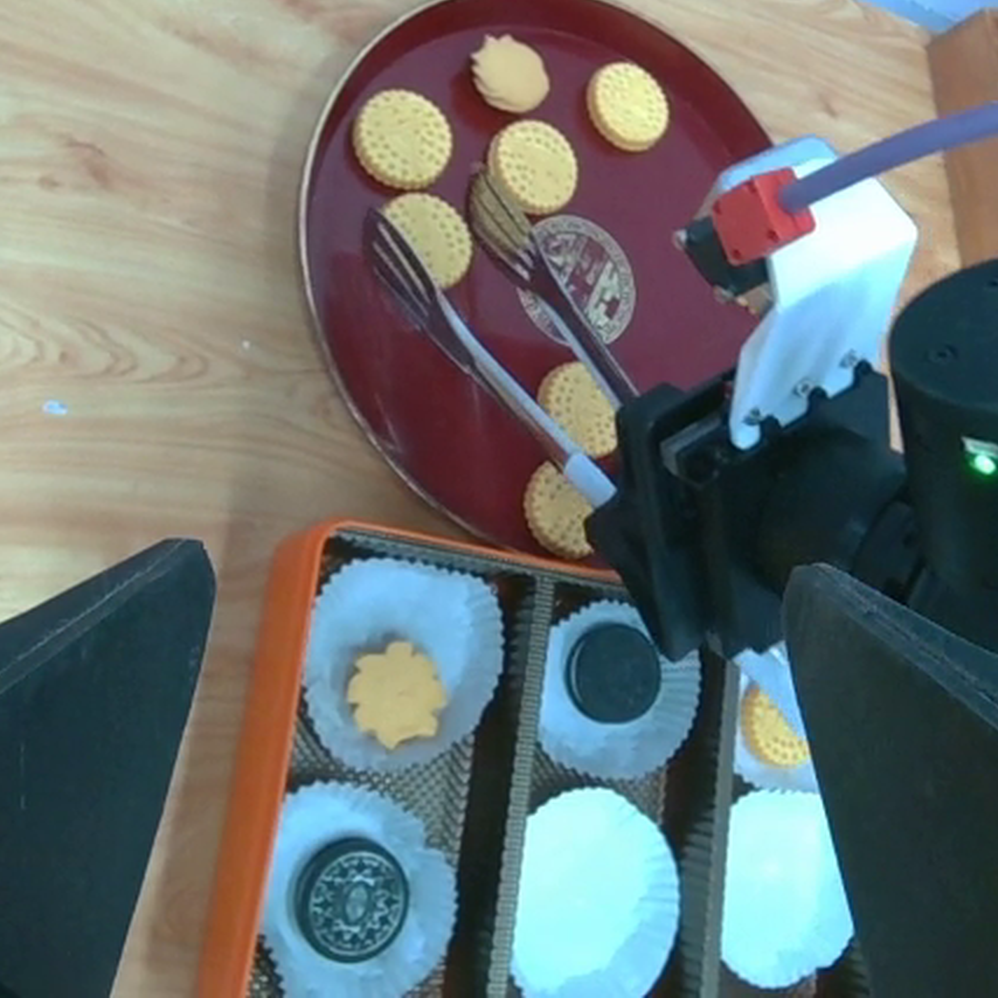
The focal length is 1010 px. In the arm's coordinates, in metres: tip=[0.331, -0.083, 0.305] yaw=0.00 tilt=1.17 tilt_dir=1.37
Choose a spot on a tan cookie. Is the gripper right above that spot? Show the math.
Tan cookie: at (627, 96)
Going straight down, the gripper lands at: (181, 650)
Error right in the image ≈ 0.200 m
Error up in the image ≈ 0.298 m
Image right, in the arm's axes = (cos(yaw), sin(yaw)) = (cos(0.00), sin(0.00)) = (1.000, 0.000)
Image up, in the arm's axes = (-sin(yaw), cos(yaw)) = (0.000, 1.000)
Move = error right * image right + error up * image up = 0.200 * (1.000, 0.000) + 0.298 * (0.000, 1.000) = (0.200, 0.298) m
Target = tip + move = (0.331, -0.083) + (0.200, 0.298) = (0.531, 0.215) m
Distance to move = sqrt(0.200^2 + 0.298^2) = 0.359 m
Lined up (within 0.02 m)? 0.359 >= 0.02, so no
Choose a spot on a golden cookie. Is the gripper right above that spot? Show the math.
Golden cookie: at (400, 134)
Going straight down, the gripper lands at: (181, 650)
Error right in the image ≈ 0.074 m
Error up in the image ≈ 0.241 m
Image right, in the arm's axes = (cos(yaw), sin(yaw)) = (cos(0.00), sin(0.00)) = (1.000, 0.000)
Image up, in the arm's axes = (-sin(yaw), cos(yaw)) = (0.000, 1.000)
Move = error right * image right + error up * image up = 0.074 * (1.000, 0.000) + 0.241 * (0.000, 1.000) = (0.074, 0.241) m
Target = tip + move = (0.331, -0.083) + (0.074, 0.241) = (0.405, 0.158) m
Distance to move = sqrt(0.074^2 + 0.241^2) = 0.252 m
Lined up (within 0.02 m)? 0.252 >= 0.02, so no
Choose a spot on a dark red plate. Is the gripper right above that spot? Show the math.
Dark red plate: at (461, 454)
Going straight down, the gripper lands at: (181, 650)
Error right in the image ≈ 0.118 m
Error up in the image ≈ 0.095 m
Image right, in the arm's axes = (cos(yaw), sin(yaw)) = (cos(0.00), sin(0.00)) = (1.000, 0.000)
Image up, in the arm's axes = (-sin(yaw), cos(yaw)) = (0.000, 1.000)
Move = error right * image right + error up * image up = 0.118 * (1.000, 0.000) + 0.095 * (0.000, 1.000) = (0.118, 0.095) m
Target = tip + move = (0.331, -0.083) + (0.118, 0.095) = (0.449, 0.012) m
Distance to move = sqrt(0.118^2 + 0.095^2) = 0.151 m
Lined up (within 0.02 m)? 0.151 >= 0.02, so no
